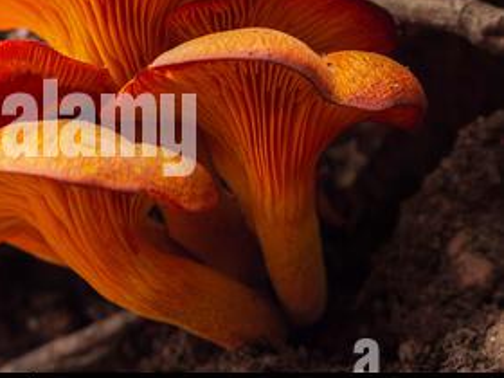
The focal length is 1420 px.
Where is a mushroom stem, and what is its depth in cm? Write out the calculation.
Position in the image: (150, 267)
Endpoints: (40, 204), (276, 342)
Apparent size = √((276 - 40)² + (342 - 204)²) = 273 px
Physical size ≈ 4.8 cm
Distance from the camera = focal length × physical size / apparent size = 1420 × 4.8 / 273 = 25.0 cm
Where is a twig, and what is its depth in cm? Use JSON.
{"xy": [74, 348], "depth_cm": 29.2}
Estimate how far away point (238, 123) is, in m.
0.244
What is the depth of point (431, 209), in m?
0.264
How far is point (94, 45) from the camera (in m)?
0.254
